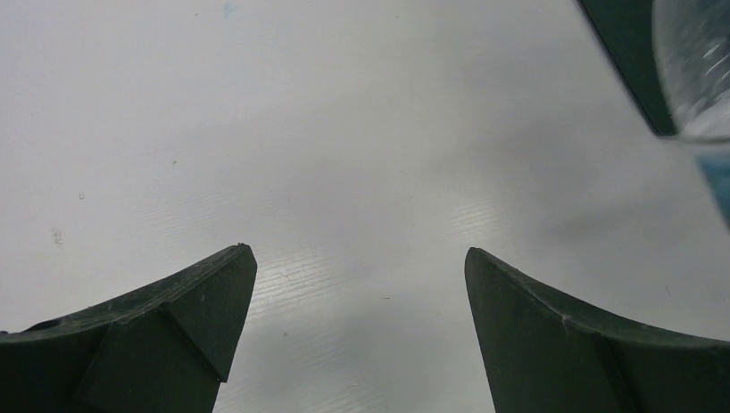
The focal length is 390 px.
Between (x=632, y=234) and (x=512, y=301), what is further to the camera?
(x=632, y=234)

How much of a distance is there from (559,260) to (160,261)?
0.370 meters

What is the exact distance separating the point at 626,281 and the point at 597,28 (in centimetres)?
30.4

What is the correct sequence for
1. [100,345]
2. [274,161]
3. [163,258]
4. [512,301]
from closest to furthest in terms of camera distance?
[100,345], [512,301], [163,258], [274,161]

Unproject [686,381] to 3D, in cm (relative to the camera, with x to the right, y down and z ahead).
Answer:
(4.1, 2.2, 4.8)

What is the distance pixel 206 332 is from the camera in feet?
0.351

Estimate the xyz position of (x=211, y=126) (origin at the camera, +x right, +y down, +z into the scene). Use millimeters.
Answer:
(-139, -73, 354)

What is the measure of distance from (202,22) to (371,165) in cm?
21.8

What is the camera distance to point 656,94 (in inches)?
17.09

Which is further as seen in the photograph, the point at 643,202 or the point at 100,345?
the point at 643,202

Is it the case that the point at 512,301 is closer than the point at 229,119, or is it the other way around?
the point at 512,301

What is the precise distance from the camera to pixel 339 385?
0.315 metres

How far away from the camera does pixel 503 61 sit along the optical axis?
441 mm

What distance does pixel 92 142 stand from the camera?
0.330 metres

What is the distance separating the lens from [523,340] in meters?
0.092

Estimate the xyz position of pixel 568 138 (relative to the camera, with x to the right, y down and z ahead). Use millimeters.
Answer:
(229, -76, 429)

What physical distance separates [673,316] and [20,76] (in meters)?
0.661

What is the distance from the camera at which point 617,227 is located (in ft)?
1.348

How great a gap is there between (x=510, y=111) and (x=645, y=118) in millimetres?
184

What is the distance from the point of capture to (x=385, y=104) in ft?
1.295

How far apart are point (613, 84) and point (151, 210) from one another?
524 millimetres

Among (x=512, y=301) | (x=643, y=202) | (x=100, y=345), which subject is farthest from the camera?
(x=643, y=202)

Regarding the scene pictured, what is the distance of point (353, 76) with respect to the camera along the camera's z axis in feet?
1.303
